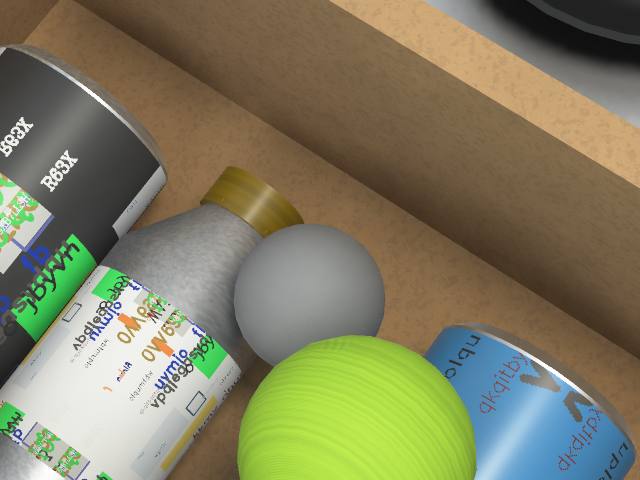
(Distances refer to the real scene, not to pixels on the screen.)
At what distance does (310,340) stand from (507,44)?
0.15m

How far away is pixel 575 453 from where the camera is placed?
0.45 meters

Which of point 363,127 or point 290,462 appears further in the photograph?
point 363,127

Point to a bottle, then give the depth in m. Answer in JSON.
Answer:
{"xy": [141, 346], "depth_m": 0.471}

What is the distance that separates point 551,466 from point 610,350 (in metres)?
0.08

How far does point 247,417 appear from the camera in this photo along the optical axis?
41.1 cm

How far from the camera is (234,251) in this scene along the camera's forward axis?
0.49 meters

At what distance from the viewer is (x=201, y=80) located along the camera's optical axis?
0.56 metres

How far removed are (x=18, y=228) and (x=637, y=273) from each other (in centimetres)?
17.5

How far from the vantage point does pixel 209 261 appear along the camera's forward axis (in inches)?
18.99

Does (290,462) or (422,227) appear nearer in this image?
(290,462)

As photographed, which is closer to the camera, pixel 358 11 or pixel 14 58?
pixel 358 11

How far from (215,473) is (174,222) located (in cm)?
7.9

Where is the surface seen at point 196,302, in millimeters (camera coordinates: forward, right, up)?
(476, -35, -18)

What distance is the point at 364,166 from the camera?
0.53m

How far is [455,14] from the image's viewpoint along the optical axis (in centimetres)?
56.5

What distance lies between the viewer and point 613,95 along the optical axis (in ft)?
1.81

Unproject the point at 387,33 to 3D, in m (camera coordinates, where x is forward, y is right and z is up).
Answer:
(0.430, 0.017, 0.053)
